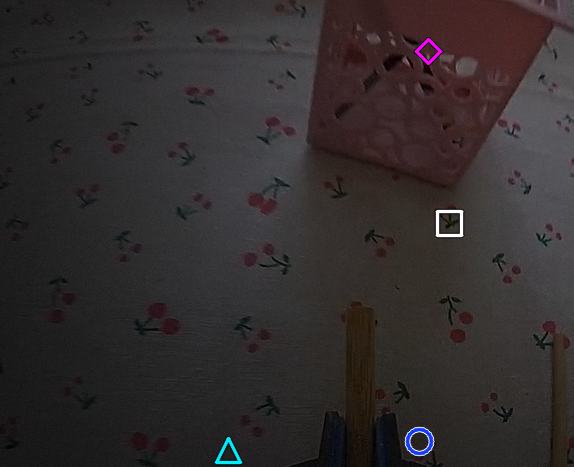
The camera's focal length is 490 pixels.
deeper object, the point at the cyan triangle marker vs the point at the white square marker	point at the white square marker
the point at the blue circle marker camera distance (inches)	6.1
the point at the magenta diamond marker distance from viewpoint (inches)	5.9
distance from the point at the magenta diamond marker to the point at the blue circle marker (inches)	5.2
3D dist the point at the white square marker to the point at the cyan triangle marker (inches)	4.9
